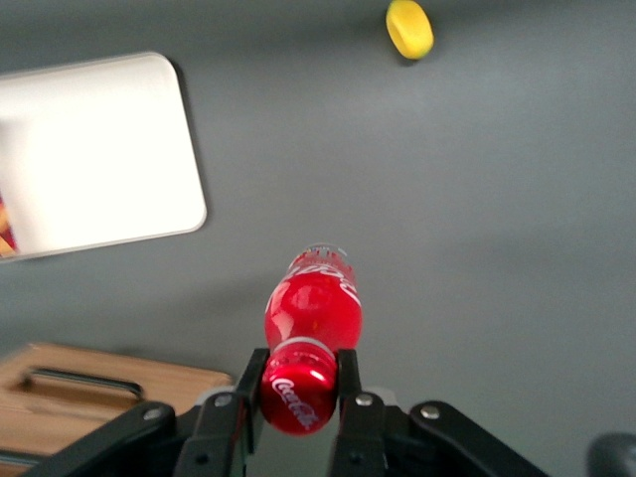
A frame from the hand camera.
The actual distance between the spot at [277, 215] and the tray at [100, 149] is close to 27.9 centimeters.
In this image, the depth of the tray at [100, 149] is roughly 56.5 centimeters.
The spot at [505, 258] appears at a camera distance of 61.8 centimeters.
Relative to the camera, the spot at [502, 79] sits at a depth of 55.7 centimeters.
